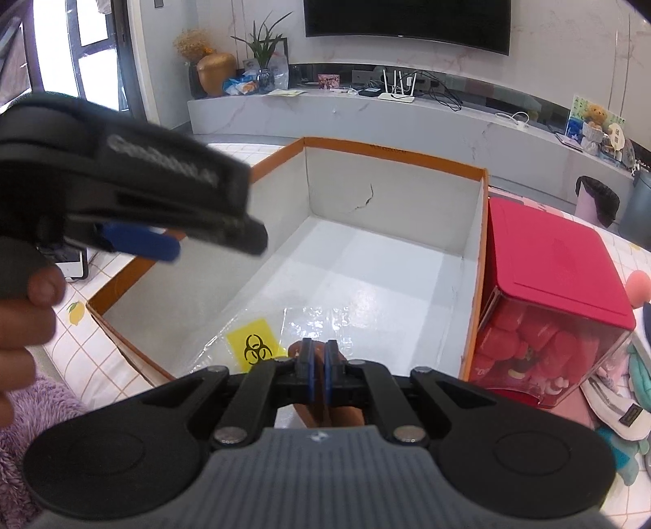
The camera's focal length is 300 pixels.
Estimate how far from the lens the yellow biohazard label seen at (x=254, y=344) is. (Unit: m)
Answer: 0.248 m
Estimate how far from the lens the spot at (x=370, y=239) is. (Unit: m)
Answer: 0.360 m
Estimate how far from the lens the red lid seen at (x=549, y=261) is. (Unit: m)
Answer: 0.160 m
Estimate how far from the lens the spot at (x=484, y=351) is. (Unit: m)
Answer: 0.186 m
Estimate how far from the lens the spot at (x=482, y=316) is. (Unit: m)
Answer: 0.171 m
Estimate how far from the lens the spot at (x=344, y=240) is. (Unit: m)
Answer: 0.363 m
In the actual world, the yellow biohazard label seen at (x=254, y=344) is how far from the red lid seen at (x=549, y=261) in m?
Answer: 0.234 m
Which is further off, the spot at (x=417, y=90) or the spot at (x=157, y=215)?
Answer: The spot at (x=417, y=90)
